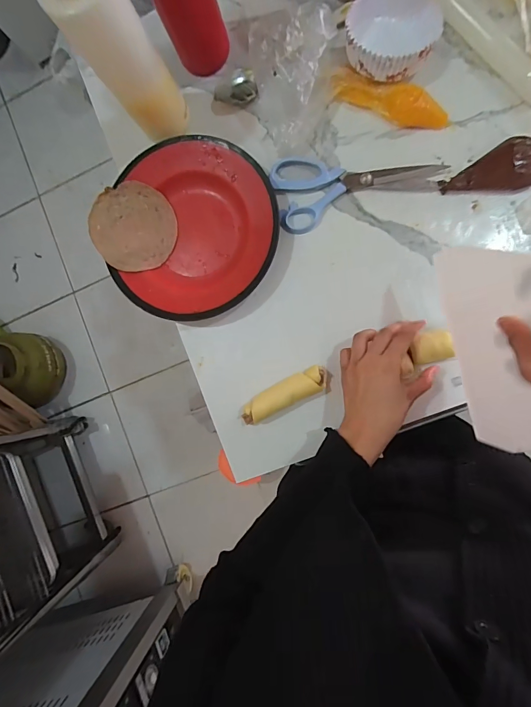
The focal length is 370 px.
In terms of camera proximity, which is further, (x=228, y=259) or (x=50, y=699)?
(x=50, y=699)

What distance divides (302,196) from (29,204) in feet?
4.713

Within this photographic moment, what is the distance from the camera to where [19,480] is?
1060 millimetres

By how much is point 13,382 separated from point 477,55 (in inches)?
54.60

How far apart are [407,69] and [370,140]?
7.3cm

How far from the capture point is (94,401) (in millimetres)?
1398

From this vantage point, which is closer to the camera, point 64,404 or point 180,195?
point 180,195

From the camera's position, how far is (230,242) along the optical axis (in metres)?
0.456

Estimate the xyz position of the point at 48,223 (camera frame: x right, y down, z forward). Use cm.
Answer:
(-85.2, -51.1, 144.8)

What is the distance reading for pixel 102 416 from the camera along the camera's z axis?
141.4 cm

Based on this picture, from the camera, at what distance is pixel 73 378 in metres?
1.443

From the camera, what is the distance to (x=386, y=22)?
419mm

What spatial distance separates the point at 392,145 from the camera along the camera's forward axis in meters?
0.428

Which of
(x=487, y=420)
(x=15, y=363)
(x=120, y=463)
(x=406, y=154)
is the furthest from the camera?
(x=120, y=463)

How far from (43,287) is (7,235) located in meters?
0.250

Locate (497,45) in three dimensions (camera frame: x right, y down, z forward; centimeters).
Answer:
(24.9, -33.0, 39.6)

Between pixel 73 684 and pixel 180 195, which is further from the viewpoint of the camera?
pixel 73 684

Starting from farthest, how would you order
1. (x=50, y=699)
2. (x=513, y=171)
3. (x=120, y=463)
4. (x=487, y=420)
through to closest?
1. (x=120, y=463)
2. (x=50, y=699)
3. (x=513, y=171)
4. (x=487, y=420)

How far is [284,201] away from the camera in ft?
1.461

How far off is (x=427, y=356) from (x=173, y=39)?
457 millimetres

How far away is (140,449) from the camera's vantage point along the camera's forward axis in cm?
140.6

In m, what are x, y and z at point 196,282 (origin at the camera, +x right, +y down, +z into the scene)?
(-0.085, -0.088, 0.457)

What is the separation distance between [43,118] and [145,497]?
1.503 metres
